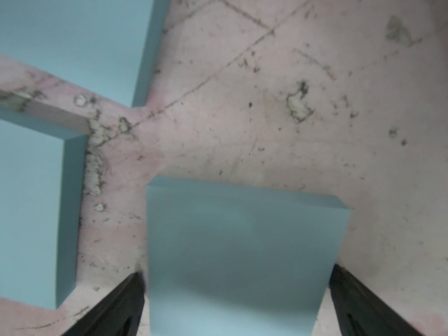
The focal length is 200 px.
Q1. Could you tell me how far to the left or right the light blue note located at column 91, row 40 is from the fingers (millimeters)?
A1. left 43

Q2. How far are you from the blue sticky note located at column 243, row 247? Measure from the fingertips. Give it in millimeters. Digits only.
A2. 28

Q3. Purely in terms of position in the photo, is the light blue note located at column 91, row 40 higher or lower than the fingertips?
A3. higher

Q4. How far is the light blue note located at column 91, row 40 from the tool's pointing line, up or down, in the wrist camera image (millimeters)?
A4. up 94

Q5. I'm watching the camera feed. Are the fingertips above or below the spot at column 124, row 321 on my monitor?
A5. above

